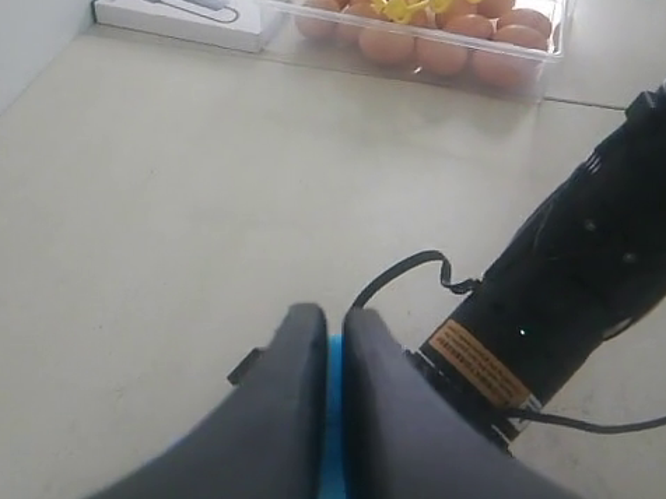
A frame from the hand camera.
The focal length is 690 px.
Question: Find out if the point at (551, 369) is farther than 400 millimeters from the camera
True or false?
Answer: False

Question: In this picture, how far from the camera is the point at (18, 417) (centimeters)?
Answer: 42.5

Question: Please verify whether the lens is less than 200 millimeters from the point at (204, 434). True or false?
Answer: True

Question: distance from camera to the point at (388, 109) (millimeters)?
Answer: 668

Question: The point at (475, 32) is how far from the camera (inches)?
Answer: 27.5

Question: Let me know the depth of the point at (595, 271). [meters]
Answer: 0.293

